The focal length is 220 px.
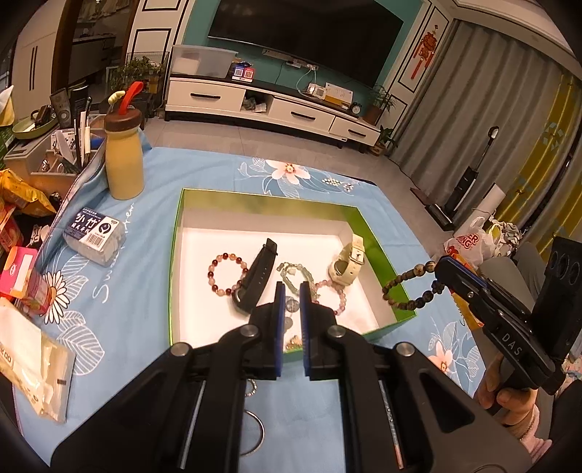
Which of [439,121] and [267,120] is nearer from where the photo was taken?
[267,120]

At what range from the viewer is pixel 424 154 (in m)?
2.135

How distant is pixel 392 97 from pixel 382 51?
605 mm

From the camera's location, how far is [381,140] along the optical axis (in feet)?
7.750

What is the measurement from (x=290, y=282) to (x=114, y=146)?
0.325 meters

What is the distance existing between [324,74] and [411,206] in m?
1.491

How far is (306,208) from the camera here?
0.334m

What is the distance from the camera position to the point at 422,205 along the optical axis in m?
1.953

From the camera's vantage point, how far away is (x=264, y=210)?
0.316 metres

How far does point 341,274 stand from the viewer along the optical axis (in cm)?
31.4

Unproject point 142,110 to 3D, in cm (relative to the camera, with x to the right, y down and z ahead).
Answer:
(-103.8, -84.0, 114.4)

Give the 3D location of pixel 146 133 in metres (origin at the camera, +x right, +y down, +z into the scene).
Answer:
(-1.013, -0.681, 1.224)

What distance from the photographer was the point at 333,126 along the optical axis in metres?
1.887

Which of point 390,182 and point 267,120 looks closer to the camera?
point 267,120

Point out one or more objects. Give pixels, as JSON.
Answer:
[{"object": "cream watch", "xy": [346, 264]}, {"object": "black band", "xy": [256, 280]}, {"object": "red bracelet", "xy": [224, 271]}]

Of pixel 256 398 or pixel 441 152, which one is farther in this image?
pixel 441 152

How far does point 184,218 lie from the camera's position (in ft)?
0.942

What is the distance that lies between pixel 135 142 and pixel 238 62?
1.658 metres
